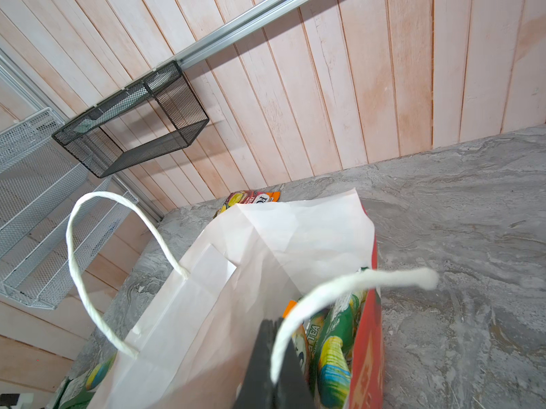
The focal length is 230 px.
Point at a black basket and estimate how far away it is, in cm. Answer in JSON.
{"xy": [182, 104], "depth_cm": 58.5}
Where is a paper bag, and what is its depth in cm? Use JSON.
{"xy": [271, 249], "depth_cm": 26.8}
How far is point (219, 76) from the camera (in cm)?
52.5
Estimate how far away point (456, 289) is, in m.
0.331
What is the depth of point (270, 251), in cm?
27.1
